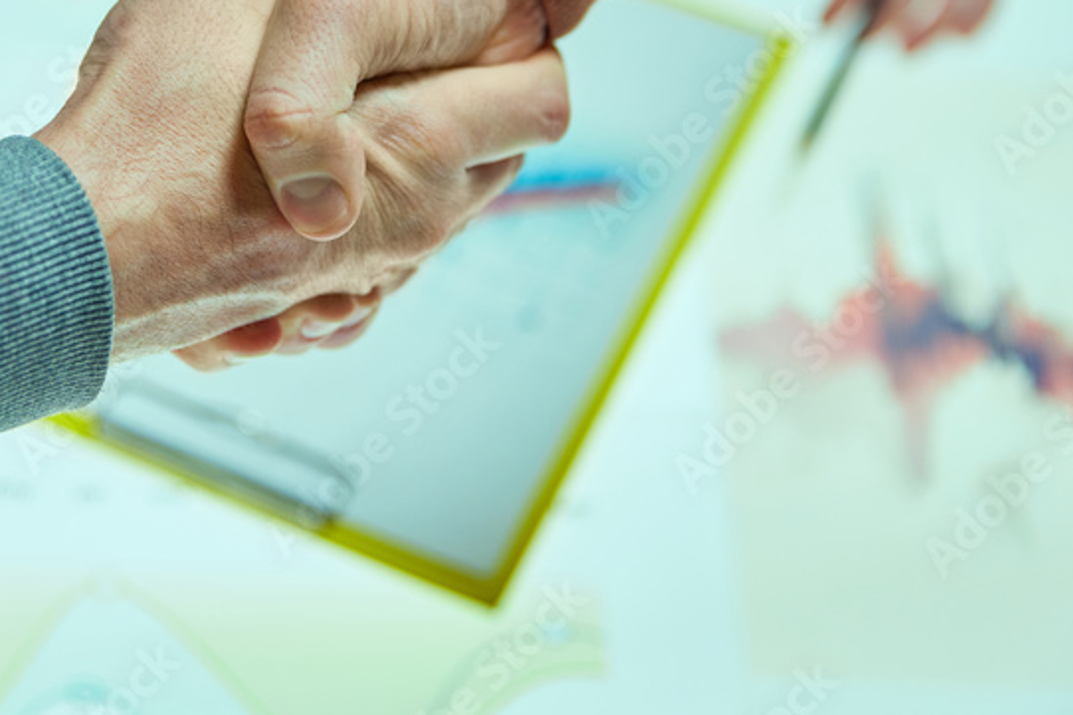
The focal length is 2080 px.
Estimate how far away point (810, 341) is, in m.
0.713
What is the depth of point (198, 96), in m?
0.604
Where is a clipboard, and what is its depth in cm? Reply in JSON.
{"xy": [480, 323], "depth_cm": 72.1}
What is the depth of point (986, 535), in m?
0.679
